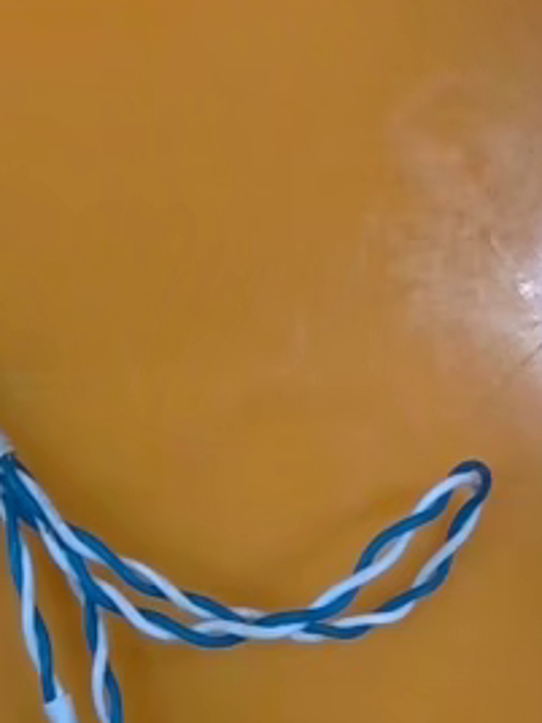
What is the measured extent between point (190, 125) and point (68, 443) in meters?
0.037

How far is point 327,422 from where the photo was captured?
11.5 centimetres

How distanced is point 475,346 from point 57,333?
46mm

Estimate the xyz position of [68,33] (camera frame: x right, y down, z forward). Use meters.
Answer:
(-0.022, -0.036, 0.118)

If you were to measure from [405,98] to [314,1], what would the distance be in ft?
0.049

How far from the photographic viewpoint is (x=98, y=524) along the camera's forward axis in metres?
0.110

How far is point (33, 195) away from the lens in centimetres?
11.4

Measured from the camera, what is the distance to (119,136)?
0.117 metres

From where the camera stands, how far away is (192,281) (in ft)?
0.378

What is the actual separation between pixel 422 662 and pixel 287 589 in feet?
0.054

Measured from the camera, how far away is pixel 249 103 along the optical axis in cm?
11.9

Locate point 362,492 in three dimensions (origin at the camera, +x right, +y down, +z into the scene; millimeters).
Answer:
(10, 14, 114)

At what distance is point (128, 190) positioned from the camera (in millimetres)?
116

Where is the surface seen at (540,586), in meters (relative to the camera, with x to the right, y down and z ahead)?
(0.029, 0.024, 0.116)

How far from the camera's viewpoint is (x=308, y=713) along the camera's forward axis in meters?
0.110

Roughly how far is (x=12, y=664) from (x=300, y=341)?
1.79 inches

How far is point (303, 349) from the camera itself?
116mm
